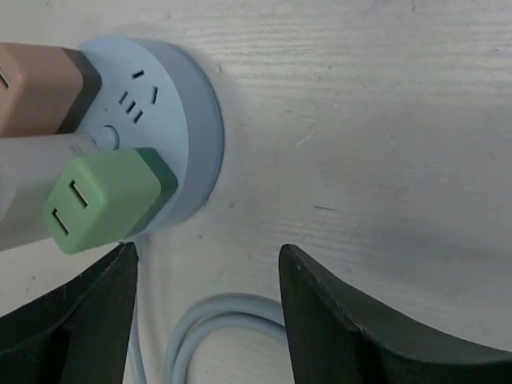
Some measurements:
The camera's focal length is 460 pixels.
Prompt: A crop window is centered on the light blue round socket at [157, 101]. To re-center it on the brown adapter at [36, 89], which way should it slide, right or left?
Response: left

Prompt: If the photo were rotated 90 degrees clockwise, which would be further right: the green plug or the light blue round socket?
Response: the light blue round socket

Prompt: Which way should the brown adapter slide to get closer to the centre of the photo, left or right?
Response: right

